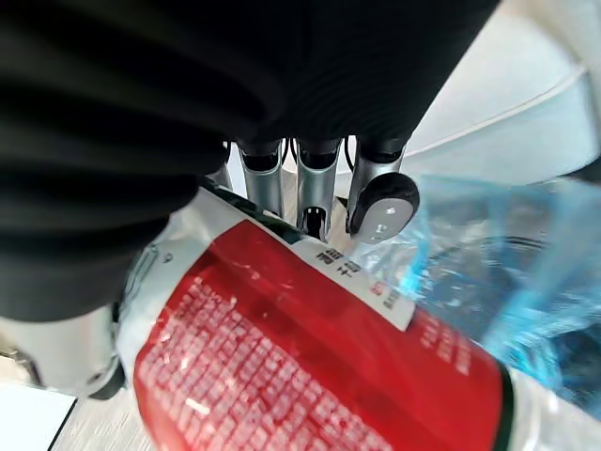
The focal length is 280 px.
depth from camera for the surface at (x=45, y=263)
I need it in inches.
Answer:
1.8 in
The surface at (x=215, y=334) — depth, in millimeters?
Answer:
61 mm
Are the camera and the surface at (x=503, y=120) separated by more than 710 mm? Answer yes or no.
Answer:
No
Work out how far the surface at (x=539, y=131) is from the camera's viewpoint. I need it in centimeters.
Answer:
29.3 cm
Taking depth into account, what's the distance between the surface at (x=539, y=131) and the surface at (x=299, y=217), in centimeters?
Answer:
32.0 cm
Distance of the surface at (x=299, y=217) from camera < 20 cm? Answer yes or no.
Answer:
Yes
